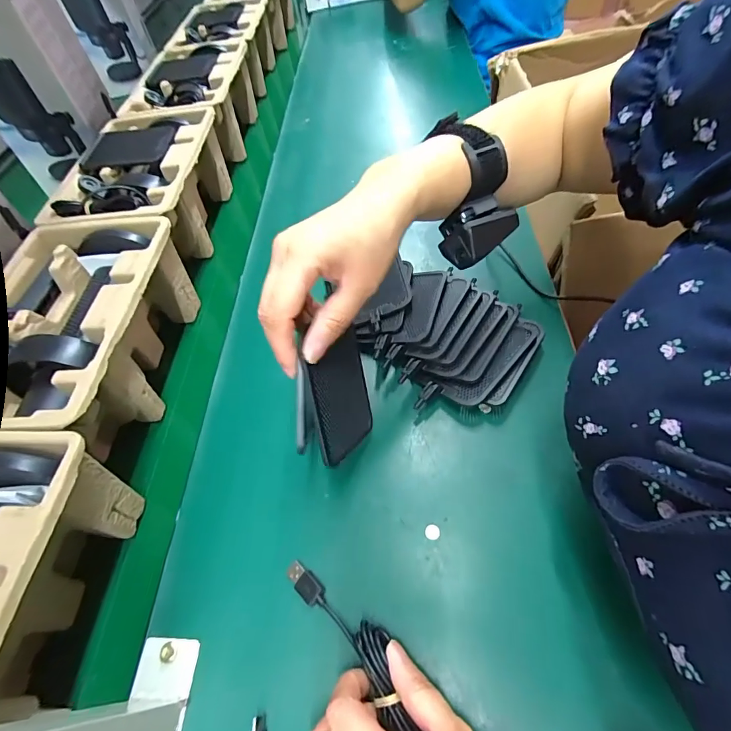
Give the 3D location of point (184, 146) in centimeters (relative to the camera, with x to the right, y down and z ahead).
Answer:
(-21.1, -25.5, 47.4)

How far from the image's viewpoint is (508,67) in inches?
23.74

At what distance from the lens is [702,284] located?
0.181 meters

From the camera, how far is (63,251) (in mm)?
390

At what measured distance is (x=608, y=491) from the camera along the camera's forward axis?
19.3 cm

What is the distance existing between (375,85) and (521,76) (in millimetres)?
452

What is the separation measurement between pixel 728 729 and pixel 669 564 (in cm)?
5.4

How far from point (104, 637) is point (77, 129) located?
2.113 feet

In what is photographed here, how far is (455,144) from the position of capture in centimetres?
27.7

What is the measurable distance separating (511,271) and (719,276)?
0.839 feet

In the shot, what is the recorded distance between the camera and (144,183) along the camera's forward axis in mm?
459

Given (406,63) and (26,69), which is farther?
(406,63)

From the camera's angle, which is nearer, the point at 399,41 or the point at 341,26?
the point at 399,41

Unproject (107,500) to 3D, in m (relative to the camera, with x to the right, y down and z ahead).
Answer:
(-0.190, 0.099, 0.300)

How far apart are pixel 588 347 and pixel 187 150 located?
0.472m

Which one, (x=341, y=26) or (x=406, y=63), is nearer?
(x=406, y=63)

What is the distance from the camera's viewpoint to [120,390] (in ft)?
1.105

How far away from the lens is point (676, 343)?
7.00 inches

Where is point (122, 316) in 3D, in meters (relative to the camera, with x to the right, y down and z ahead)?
(-0.198, -0.040, 0.331)

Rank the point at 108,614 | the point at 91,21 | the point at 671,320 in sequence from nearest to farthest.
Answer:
1. the point at 671,320
2. the point at 108,614
3. the point at 91,21

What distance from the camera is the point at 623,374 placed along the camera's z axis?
19.5cm

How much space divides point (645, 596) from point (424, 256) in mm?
370

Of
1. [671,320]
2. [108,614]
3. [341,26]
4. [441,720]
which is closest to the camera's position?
[671,320]
